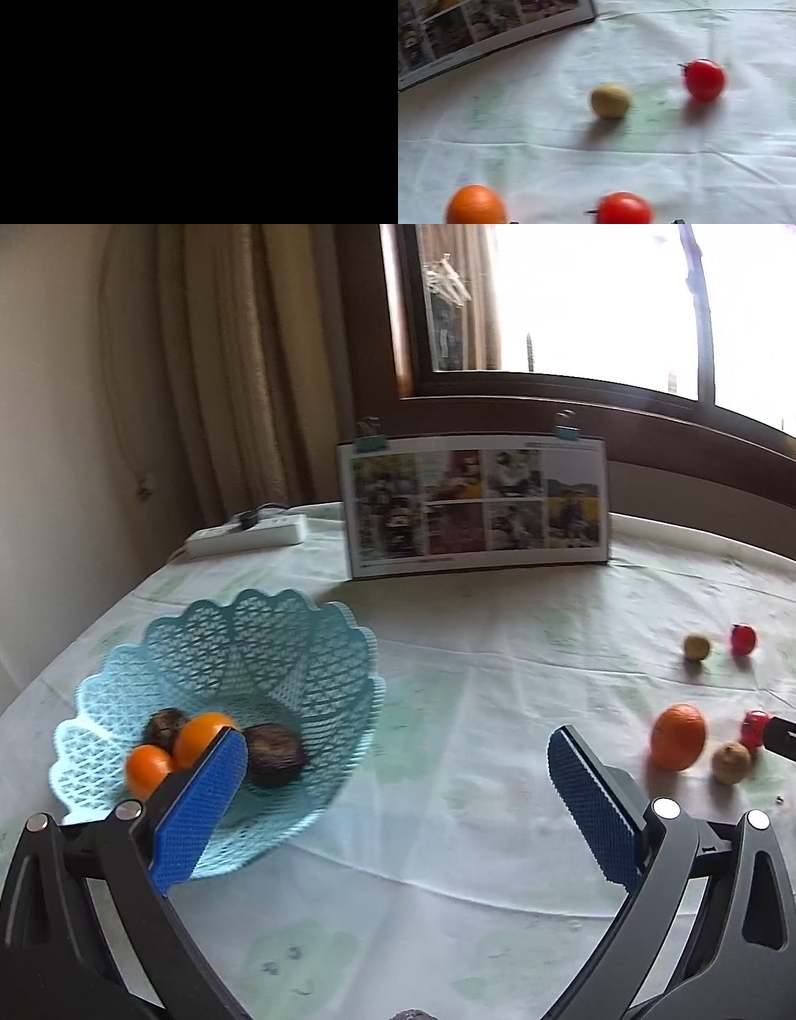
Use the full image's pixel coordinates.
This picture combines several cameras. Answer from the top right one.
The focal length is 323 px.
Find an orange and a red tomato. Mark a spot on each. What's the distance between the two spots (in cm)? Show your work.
Orange: at (476, 219), depth ≈ 15.6 cm
Red tomato: at (624, 219), depth ≈ 14.6 cm
Difference across the image ≈ 7.5 cm
Depth difference = 15.6 − 14.6 = 1.0 cm
Distance = √(difference across the image² + depth difference²) = √(7.5² + 1.0²) = 7.6 cm
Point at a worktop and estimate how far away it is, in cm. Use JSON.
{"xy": [783, 94], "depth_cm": 19.3}
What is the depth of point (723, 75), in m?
0.197
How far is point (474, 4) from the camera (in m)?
0.334
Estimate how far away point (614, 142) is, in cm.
20.9
